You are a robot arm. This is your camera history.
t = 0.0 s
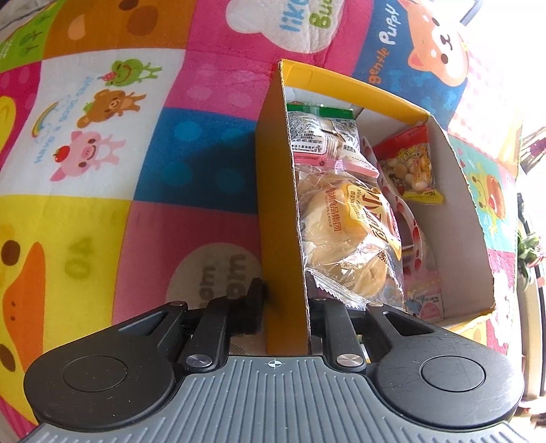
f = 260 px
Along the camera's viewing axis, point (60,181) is 16 cm out.
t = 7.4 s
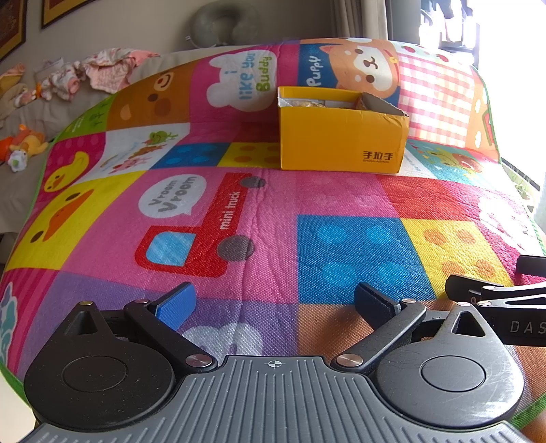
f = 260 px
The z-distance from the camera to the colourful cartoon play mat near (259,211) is 24 cm.
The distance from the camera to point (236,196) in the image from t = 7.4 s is 26 cm.
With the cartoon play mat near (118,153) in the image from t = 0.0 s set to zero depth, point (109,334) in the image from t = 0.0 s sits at -12 cm.
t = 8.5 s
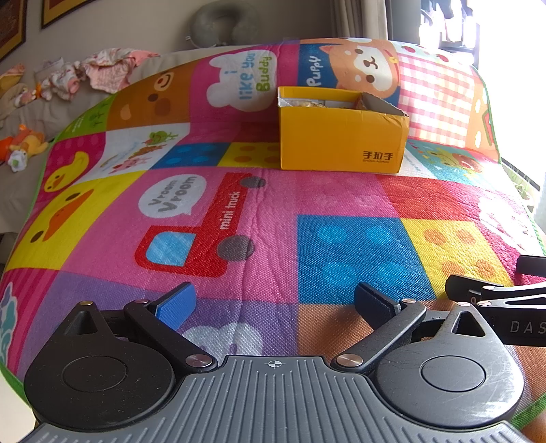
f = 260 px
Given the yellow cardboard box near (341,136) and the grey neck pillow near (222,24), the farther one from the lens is the grey neck pillow.
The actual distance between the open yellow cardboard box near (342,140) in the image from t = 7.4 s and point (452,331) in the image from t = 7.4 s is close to 25 cm.
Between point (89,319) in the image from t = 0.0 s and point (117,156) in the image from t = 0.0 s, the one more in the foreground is point (89,319) in the image from t = 0.0 s.
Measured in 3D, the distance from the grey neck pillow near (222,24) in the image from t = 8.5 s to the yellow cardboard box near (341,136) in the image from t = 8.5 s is 96 cm.
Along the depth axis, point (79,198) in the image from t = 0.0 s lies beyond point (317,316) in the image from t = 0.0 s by 6 cm.
